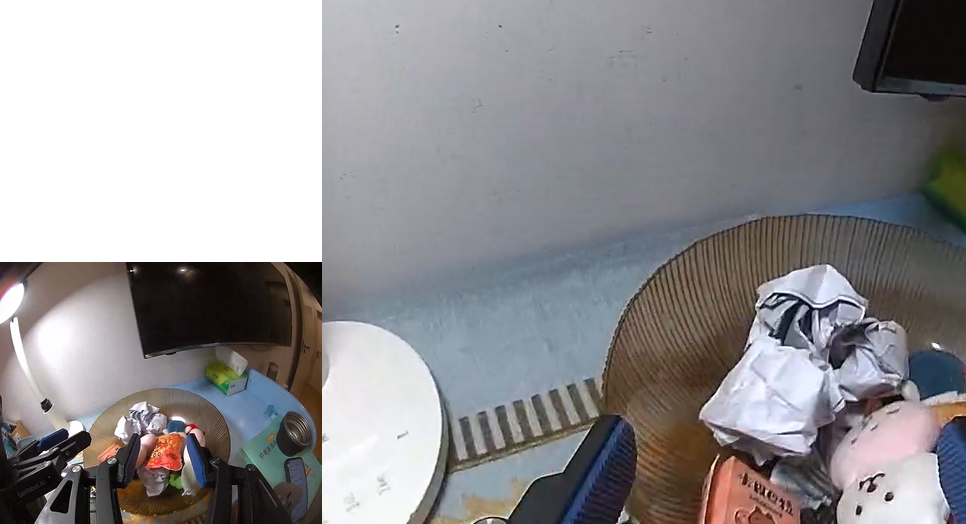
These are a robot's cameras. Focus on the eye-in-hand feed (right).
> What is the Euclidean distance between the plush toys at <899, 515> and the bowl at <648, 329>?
13.4 centimeters
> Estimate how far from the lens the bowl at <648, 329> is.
24.6 centimeters
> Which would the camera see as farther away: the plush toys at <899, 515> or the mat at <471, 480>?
the mat
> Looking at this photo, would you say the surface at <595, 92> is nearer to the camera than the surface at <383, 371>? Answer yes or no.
no
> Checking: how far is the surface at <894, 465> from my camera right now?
17.5 centimeters
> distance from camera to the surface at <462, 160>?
30.3 centimeters
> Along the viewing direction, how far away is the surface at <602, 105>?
31.9 centimeters
